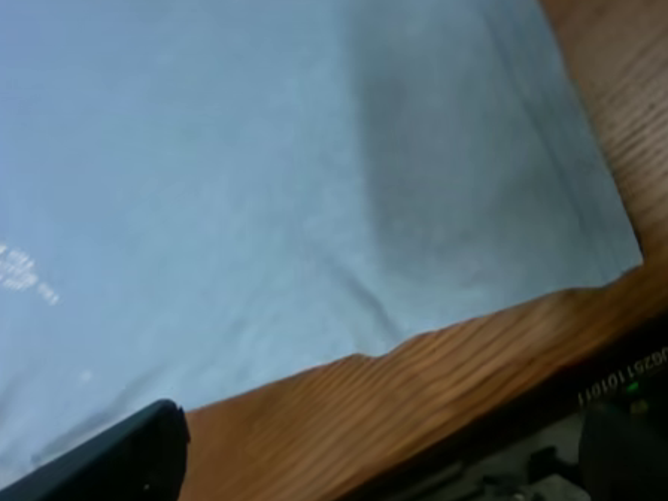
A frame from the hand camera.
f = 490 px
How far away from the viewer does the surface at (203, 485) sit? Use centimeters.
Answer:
37.2 centimeters.
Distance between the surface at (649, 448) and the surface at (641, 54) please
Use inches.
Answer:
5.0 inches.
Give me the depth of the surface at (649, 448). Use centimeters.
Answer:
6.8 centimeters.
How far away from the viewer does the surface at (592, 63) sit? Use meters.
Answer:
0.145 meters.
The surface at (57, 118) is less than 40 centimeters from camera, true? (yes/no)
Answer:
Yes.
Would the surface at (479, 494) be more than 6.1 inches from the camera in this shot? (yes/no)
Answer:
Yes.
